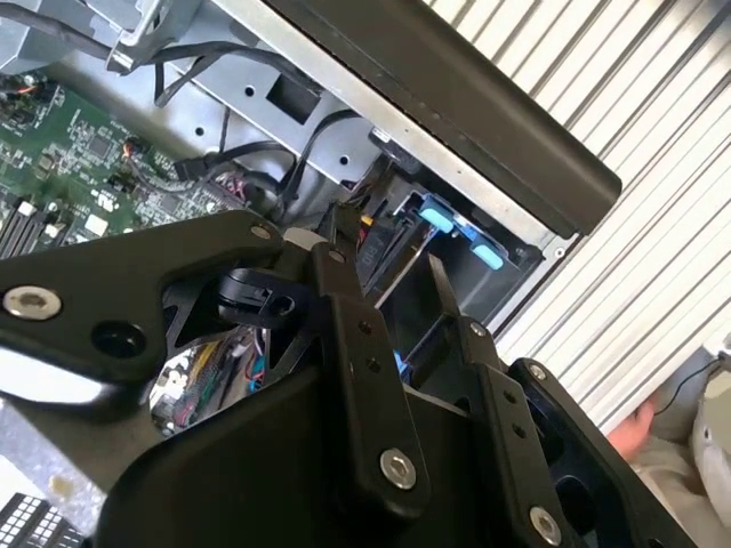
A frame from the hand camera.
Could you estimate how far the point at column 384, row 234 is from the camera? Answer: Somewhere near 8.5 in.
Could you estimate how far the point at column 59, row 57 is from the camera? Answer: Somewhere near 9.8 in.
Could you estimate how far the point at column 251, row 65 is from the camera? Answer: Somewhere near 9.1 in.
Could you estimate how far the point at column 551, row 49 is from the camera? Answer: Somewhere near 13.0 in.
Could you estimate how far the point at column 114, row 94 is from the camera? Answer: Somewhere near 12.3 in.
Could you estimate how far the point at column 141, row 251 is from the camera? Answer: Somewhere near 3.2 in.
